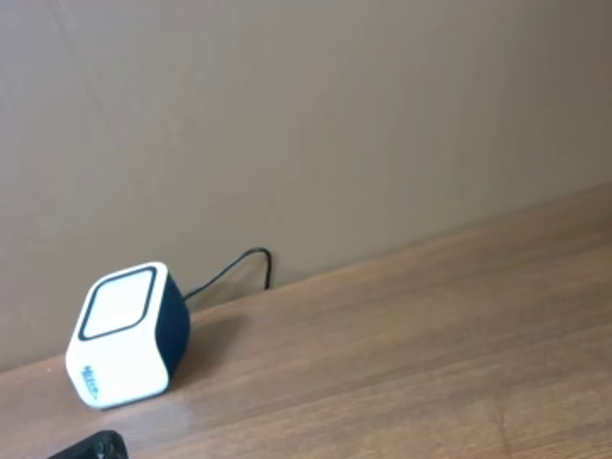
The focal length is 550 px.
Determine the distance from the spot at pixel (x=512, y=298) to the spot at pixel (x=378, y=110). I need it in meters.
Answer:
approximately 0.247 meters
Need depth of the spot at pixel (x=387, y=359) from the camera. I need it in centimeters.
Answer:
approximately 44.1 centimeters
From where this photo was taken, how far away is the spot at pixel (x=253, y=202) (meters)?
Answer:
approximately 0.630 meters
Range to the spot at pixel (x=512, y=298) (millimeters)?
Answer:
approximately 450 millimeters
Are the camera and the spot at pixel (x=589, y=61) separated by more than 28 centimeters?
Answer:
yes
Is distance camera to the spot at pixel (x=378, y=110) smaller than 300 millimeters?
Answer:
no
